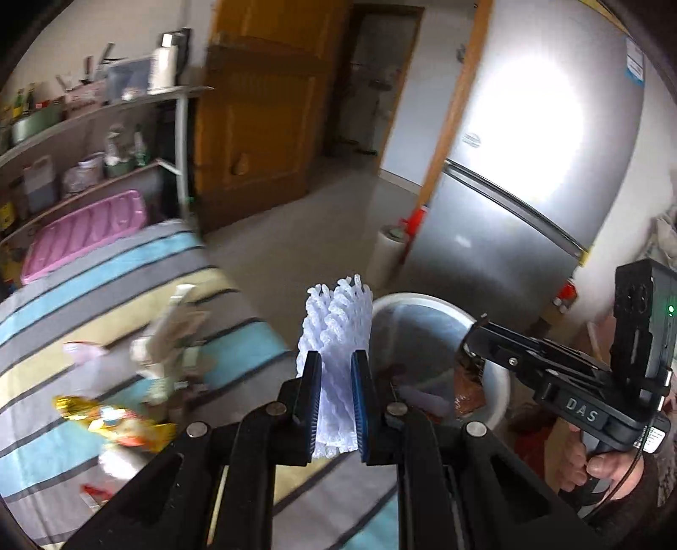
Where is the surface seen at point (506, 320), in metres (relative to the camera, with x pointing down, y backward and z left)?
(0.093, -0.685, -0.536)

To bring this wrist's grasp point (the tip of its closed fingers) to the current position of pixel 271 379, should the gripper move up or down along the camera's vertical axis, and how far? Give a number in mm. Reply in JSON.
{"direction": "down", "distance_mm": 42}

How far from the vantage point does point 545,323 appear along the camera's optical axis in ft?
2.847

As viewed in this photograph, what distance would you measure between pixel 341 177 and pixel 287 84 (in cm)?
123.2

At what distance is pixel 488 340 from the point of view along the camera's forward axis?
15.0 cm

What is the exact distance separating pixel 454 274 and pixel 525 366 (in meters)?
0.673

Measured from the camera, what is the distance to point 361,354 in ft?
0.362

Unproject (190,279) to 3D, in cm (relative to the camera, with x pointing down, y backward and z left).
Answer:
(-1.4, -27.4, 17.0)

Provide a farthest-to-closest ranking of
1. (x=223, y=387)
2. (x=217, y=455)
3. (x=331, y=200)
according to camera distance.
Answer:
(x=331, y=200)
(x=223, y=387)
(x=217, y=455)

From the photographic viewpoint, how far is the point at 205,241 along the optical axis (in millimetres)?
1136

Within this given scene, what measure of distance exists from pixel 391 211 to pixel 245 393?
1841 millimetres

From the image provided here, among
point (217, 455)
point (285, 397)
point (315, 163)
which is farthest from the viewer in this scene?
point (315, 163)

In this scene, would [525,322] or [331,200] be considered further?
[331,200]

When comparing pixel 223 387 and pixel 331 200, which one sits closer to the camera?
pixel 223 387

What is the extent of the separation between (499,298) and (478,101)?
1.861 feet

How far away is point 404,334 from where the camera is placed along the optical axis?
0.438 metres

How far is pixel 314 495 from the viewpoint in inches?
5.78

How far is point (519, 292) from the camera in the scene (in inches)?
24.44

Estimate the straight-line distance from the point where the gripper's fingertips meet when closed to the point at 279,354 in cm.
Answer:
11.7

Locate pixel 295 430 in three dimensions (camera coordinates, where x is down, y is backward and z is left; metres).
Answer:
(0.043, -0.072, 0.012)

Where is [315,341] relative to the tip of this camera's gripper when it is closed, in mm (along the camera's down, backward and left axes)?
(-9, -1, 9)

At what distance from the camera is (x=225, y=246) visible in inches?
44.98

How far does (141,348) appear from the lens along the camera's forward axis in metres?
0.156

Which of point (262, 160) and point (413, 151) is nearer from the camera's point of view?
point (262, 160)

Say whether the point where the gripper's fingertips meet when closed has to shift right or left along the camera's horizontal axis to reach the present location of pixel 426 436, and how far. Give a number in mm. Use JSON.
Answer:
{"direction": "right", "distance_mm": 27}

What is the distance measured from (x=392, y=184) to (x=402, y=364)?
7.603 ft

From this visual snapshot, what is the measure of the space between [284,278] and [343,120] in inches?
103.24
